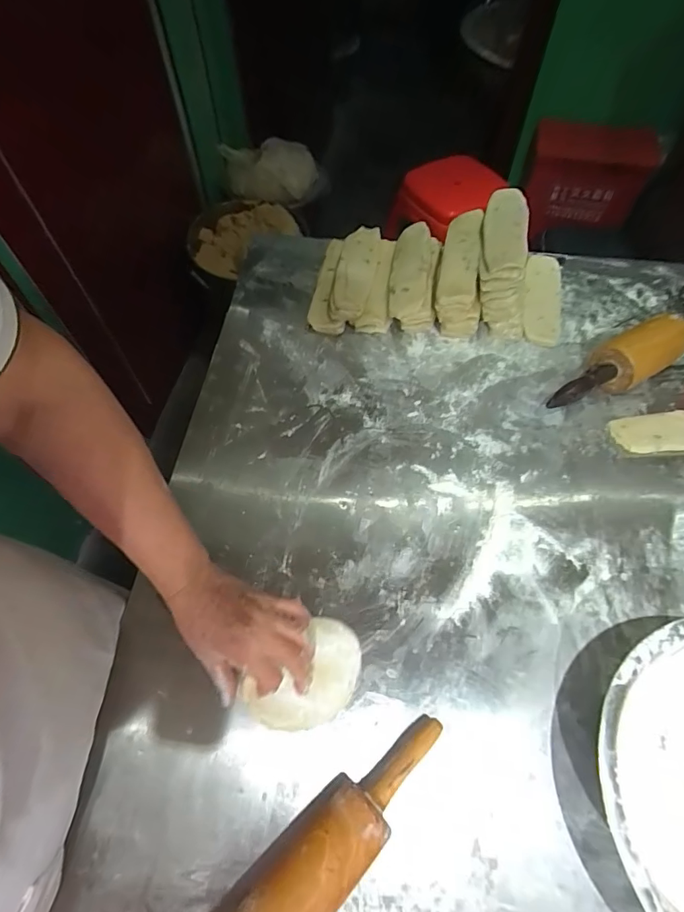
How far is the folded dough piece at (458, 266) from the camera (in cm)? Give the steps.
Opposite edges: (460, 215), (456, 338)
Physical span: about 19.3 cm
Span in pixels = sqrt((460 - 456)^2 + (338 - 215)^2) = 123 px
Focal length: about 460 px
Depth = focal length * physical span / span in pixels = 460 * 19.3 / 123 = 72.2 cm
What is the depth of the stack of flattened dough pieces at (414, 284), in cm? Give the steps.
Opposite edges: (418, 222), (409, 332)
Physical span: about 17.7 cm
Span in pixels = sqrt((418 - 409)^2 + (332 - 222)^2) = 110 px
Depth = focal length * physical span / span in pixels = 460 * 17.7 / 110 = 74.0 cm
